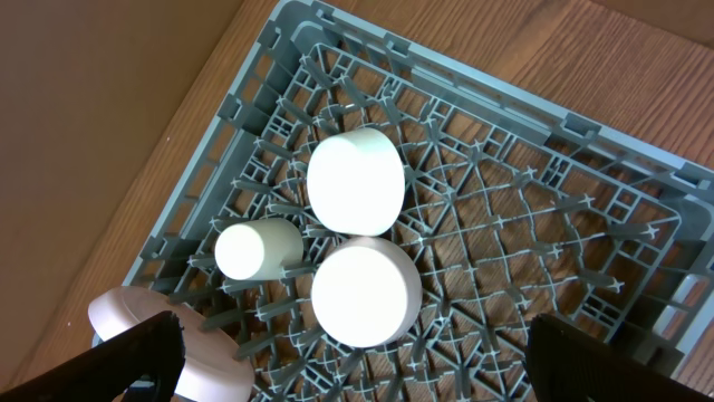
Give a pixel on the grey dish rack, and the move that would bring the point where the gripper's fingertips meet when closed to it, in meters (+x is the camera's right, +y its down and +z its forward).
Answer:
(524, 124), offset (0.175, -0.112, 0.274)

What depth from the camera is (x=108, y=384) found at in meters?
0.07

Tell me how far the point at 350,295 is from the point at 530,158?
0.25 meters

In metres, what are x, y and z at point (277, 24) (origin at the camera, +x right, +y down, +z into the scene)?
(-0.089, -0.204, 0.419)

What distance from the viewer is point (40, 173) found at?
447 mm

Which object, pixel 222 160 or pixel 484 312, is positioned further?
pixel 222 160

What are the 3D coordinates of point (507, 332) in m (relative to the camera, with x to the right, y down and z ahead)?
(0.167, 0.144, 0.392)

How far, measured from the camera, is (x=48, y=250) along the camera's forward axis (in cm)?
51.4

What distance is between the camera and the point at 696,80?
380mm

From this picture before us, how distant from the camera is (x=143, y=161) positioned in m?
0.56

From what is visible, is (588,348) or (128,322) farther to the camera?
(128,322)

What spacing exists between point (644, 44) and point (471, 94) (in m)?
0.21

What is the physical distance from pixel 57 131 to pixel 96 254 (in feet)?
0.73

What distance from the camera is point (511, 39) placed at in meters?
0.43

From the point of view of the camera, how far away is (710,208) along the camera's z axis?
1.039ft

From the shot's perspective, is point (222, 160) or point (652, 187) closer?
point (652, 187)

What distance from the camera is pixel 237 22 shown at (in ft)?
1.79

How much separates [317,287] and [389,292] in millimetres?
74
